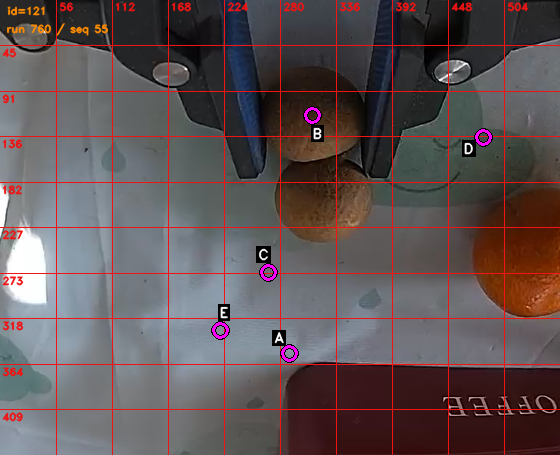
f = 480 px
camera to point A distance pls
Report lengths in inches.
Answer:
6.6 inches
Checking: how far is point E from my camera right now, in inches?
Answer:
6.3 inches
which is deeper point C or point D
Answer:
Point C
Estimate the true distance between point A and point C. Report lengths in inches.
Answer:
1.4 inches
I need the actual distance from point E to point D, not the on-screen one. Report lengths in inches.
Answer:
4.2 inches
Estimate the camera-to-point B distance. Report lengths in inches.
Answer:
4.1 inches
